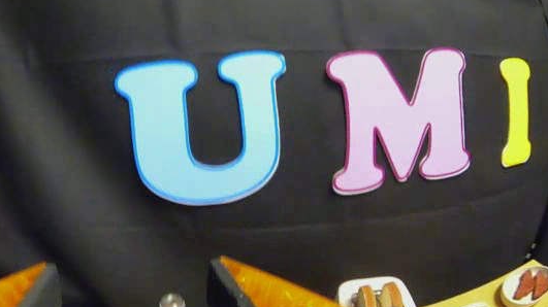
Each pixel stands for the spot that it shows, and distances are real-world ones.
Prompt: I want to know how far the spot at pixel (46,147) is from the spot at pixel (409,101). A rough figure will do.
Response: about 75 cm

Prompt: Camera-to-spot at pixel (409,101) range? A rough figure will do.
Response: about 65 cm

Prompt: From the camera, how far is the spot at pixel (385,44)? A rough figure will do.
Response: about 64 cm

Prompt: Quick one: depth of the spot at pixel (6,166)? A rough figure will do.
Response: about 52 cm

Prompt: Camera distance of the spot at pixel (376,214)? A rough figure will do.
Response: about 66 cm

